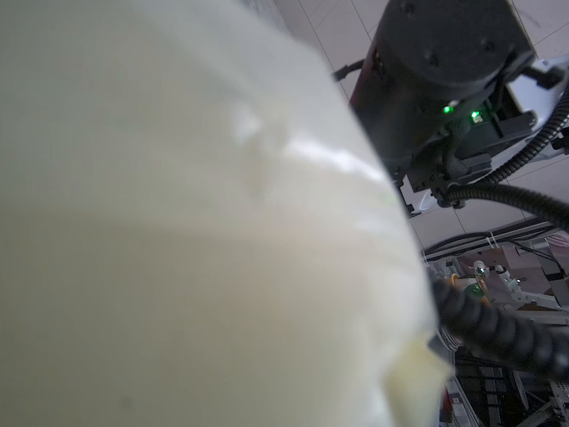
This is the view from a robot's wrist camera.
Prompt: What is the depth value of the spot at pixel (485, 85) in mm? Answer in JSON.
Response: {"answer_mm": 111}

Prompt: Can you tell how far the spot at pixel (416, 27) is from the camera in mm? Answer in JSON.
Response: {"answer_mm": 105}

Prompt: Determine the distance from the spot at pixel (566, 270) to the spot at pixel (486, 219). Answer in mm. Answer in JSON.
Response: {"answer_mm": 194}

Prompt: What distance is the spot at pixel (519, 95) from the camera at in mm? Answer in JSON.
Response: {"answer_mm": 173}

Prompt: closest to cam between the spot at pixel (552, 72) and the spot at pixel (538, 292)? Answer in JSON.
Response: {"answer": "spot at pixel (552, 72)"}

Prompt: Judging from the image, how far is the spot at pixel (416, 27) from the spot at pixel (538, 292) in mm? Answer in JSON.
Response: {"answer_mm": 851}

Prompt: The spot at pixel (486, 219) — depth in mm? Answer in JSON.
Response: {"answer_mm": 658}

